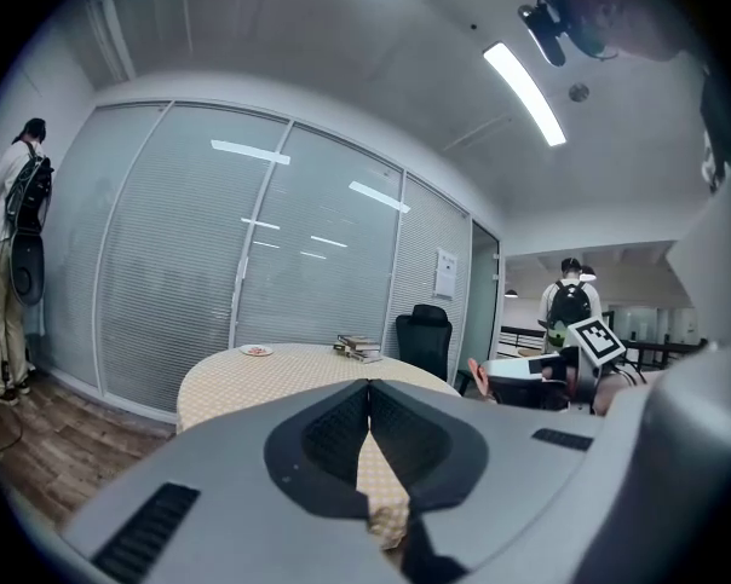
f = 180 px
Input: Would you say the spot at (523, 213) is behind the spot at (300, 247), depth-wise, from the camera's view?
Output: yes
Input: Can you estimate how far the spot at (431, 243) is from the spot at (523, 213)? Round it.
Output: approximately 218 cm
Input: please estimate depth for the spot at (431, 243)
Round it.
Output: approximately 174 cm
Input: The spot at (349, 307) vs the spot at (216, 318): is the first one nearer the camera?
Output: no
